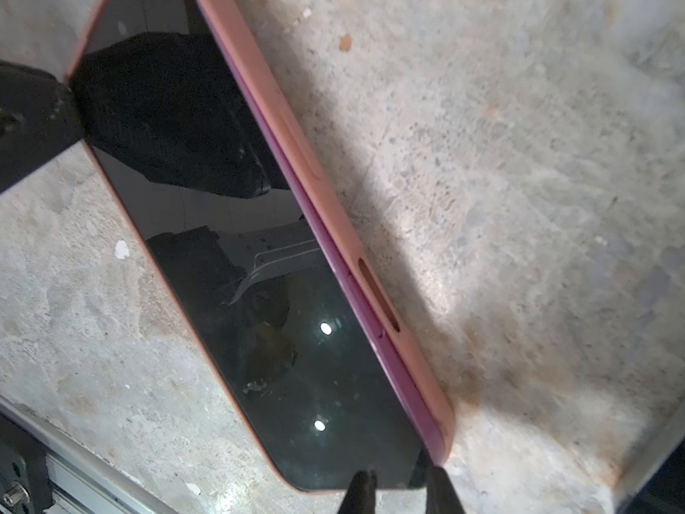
Question: Current distance from fingertips to the salmon-pink phone case at pixel 277,93 in mm? Format: JSON
Answer: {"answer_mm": 97}

